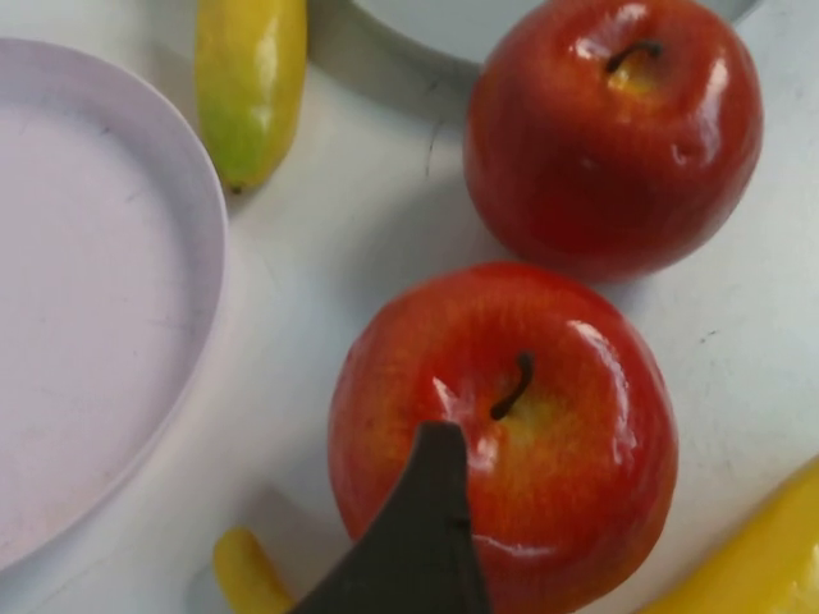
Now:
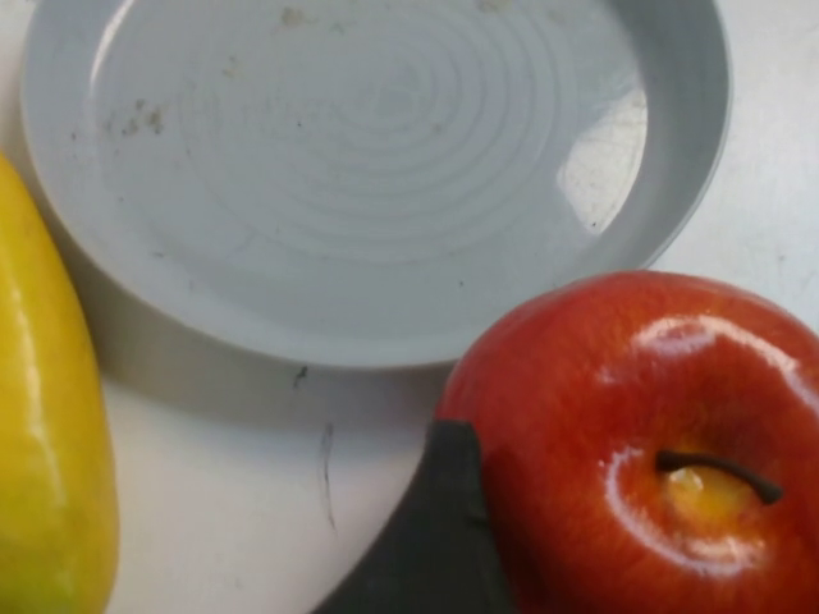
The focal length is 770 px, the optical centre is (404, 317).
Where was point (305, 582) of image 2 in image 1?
[398, 198]
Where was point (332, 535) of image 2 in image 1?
[424, 178]
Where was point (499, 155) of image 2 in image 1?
out of view
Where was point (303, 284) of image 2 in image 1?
[452, 33]
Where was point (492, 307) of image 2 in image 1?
hidden
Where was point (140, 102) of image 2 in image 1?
out of view
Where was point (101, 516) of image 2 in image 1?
[290, 105]
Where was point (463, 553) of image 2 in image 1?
on the gripper
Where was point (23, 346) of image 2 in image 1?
out of view
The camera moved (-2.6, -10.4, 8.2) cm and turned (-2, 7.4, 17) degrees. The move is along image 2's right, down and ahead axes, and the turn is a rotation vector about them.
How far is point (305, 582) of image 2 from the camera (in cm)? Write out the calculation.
Match in image 1: (398, 198)
Lens distortion: small
Corrected for the turn = (398, 198) rotated by (2, -7.4, -17) degrees = (260, 191)
Parallax in y = 191 − 582 = -391 px
Pixels from centre = 191 − 317 = -126 px
Depth = (focal length × move down − pixels from centre × move ahead) / parallax = (770 × (-10.4) − (-126) × 8.2) / (-391) = (-8008 − (-1033.2)) / (-391) = -6974.8 / (-391) = 17.8 cm
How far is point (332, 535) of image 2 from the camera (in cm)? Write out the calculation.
Match in image 1: (424, 178)
Lens distortion: small
Corrected for the turn = (424, 178) rotated by (2, -7.4, -17) degrees = (279, 164)
Parallax in y = 164 − 535 = -371 px
Pixels from centre = 164 − 317 = -153 px
Depth = (focal length × move down − pixels from centre × move ahead) / parallax = (770 × (-10.4) − (-153) × 8.2) / (-371) = (-8008 − (-1254.6)) / (-371) = -6753.4 / (-371) = 18.2 cm
